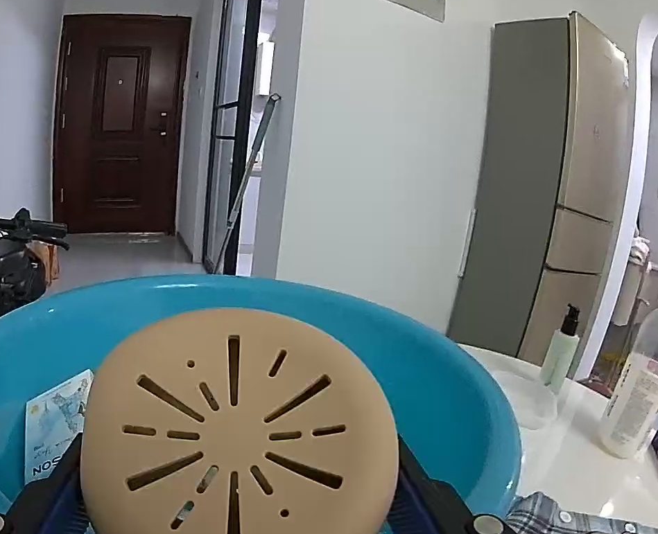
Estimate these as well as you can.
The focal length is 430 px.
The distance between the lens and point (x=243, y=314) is 4.5 in.
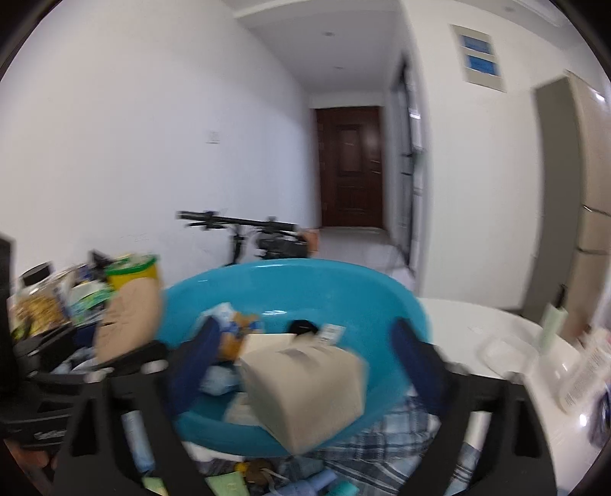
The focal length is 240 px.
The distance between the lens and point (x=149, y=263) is 18.3 in.
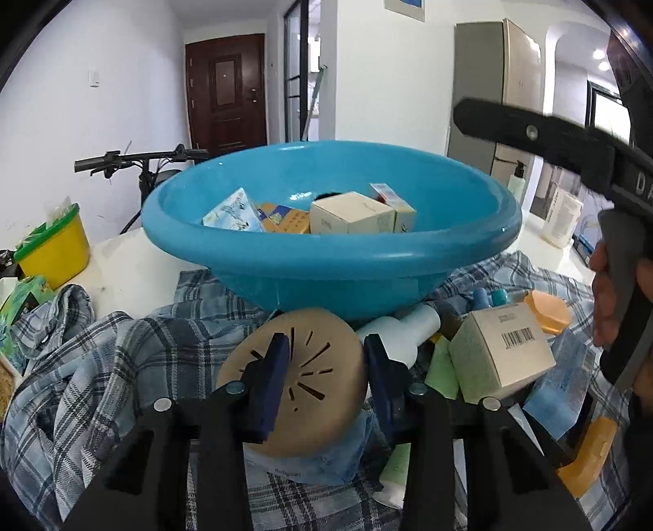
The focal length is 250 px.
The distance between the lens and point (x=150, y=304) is 8.2 in.
